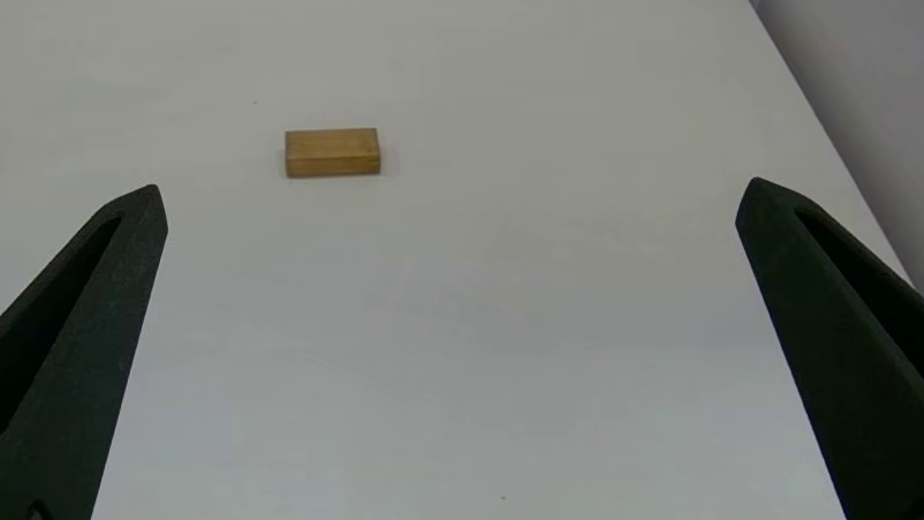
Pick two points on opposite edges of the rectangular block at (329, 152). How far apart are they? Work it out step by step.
True size ~ 5.9 cm
Edges: (283, 155), (381, 150)
Size in the image = sqrt((381 - 283)**2 + (155 - 150)**2) = 98 px
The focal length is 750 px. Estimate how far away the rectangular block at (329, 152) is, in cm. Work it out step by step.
Distance = focal length * true size / size in the image = 750 * 5.9 / 98 = 45.2 cm
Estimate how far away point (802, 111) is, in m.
0.513
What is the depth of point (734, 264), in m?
0.406
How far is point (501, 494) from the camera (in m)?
0.309
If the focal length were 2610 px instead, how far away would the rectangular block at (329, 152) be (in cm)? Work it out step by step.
Distance = focal length * true size / size in the image = 2610 * 5.9 / 98 = 157.1 cm
